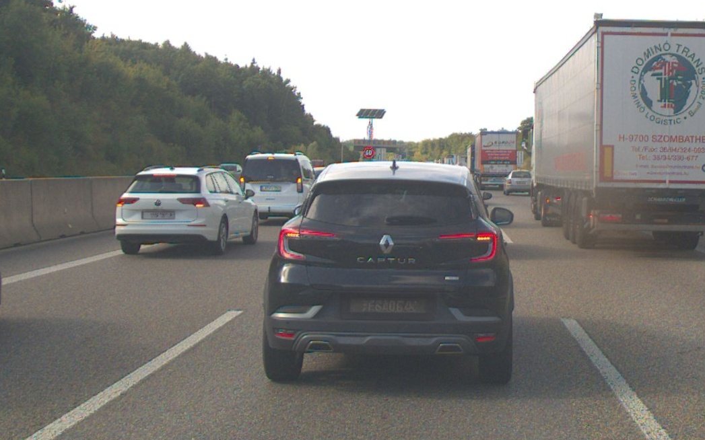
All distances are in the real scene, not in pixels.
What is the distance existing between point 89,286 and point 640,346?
25.1ft

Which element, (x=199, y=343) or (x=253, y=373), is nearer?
(x=253, y=373)

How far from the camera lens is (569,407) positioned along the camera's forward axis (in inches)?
273

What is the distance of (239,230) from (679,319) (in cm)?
1070

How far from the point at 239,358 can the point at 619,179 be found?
1096 cm

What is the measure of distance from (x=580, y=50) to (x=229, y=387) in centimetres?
1504

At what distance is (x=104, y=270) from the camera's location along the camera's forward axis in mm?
16483

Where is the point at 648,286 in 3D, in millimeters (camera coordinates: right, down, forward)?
(3958, 868, 14338)

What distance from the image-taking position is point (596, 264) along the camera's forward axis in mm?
17769

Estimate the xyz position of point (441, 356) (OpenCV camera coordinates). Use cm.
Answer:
(59, 87, 727)

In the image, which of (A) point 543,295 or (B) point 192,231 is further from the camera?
(B) point 192,231

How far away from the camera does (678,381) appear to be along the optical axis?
7888mm

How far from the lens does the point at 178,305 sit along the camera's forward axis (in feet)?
40.8

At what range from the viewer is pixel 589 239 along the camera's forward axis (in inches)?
725

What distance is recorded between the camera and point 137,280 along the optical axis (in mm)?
15138

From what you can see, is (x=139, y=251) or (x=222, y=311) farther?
(x=139, y=251)

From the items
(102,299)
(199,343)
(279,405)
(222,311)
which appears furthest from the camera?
(102,299)

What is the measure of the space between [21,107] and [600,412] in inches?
3143

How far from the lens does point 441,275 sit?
7273 millimetres

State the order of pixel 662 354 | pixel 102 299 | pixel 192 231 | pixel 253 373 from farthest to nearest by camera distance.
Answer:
pixel 192 231
pixel 102 299
pixel 662 354
pixel 253 373

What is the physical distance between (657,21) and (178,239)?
8811 millimetres

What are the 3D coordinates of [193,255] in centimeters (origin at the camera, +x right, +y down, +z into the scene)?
(-272, 57, 1928)

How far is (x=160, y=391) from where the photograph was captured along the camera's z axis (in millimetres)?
7661
